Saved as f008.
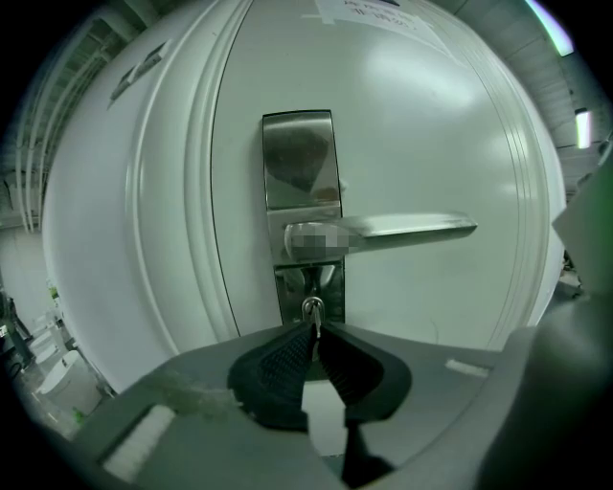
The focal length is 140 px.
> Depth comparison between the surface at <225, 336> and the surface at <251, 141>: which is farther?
The surface at <225, 336>
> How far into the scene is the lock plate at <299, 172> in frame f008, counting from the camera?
4.5 inches
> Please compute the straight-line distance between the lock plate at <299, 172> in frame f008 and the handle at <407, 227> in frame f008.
4.7 inches
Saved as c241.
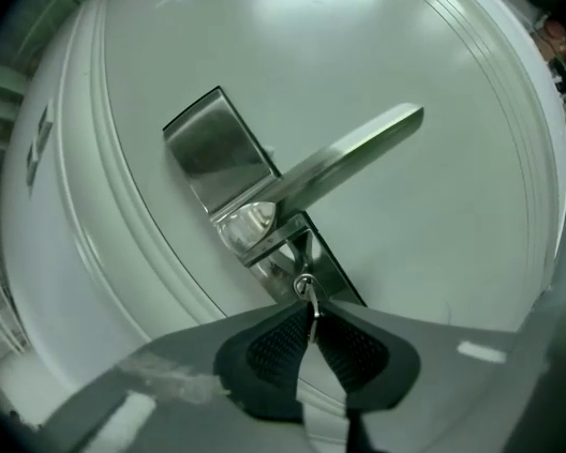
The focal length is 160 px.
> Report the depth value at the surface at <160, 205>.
5.4 inches
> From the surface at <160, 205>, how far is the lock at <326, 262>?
6.3 inches
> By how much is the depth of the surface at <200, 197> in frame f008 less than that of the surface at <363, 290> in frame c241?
0.8 inches
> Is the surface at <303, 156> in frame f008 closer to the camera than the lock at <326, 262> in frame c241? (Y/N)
Y
